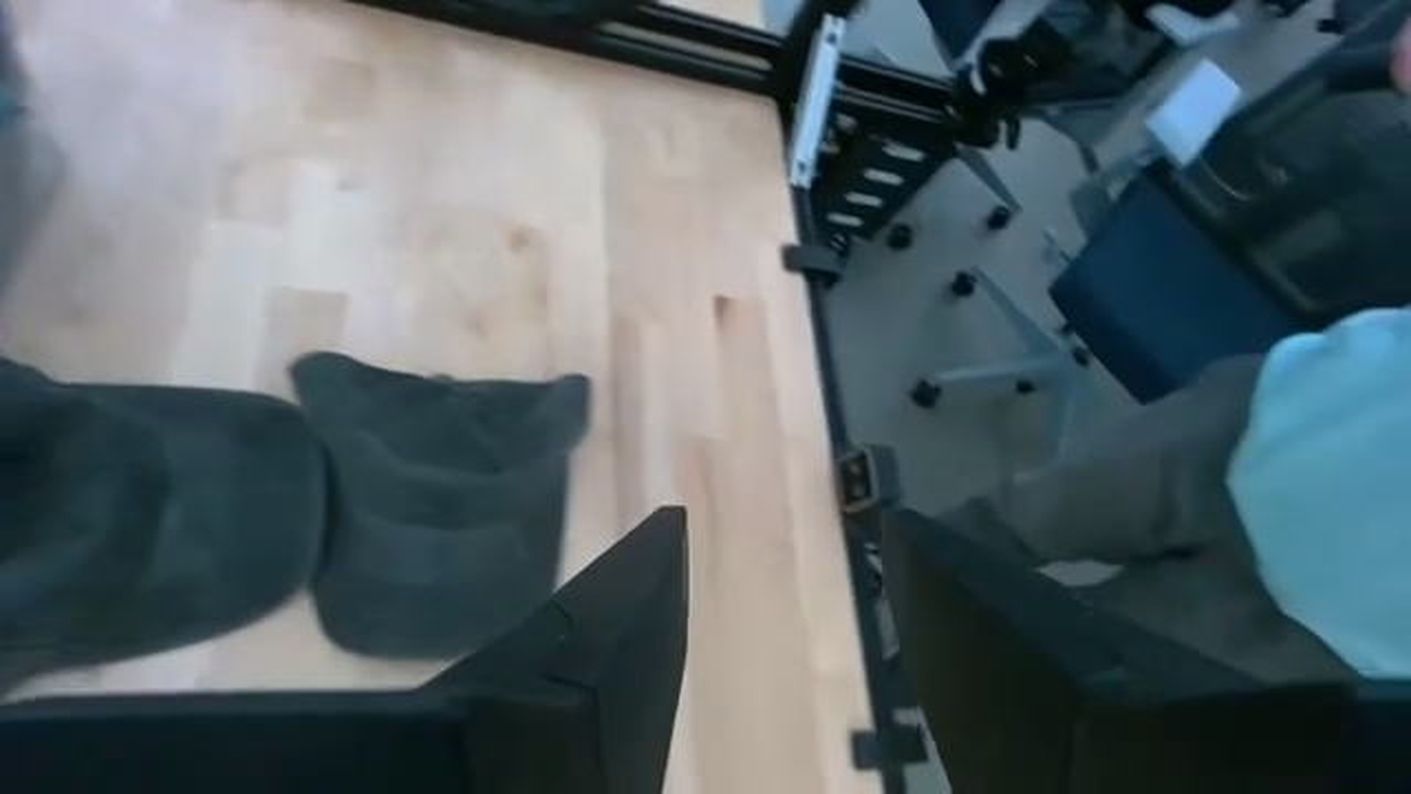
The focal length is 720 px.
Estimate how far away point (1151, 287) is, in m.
1.336
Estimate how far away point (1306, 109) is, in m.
1.310
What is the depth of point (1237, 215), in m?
1.489
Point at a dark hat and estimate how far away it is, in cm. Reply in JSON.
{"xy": [448, 448], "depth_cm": 45.9}
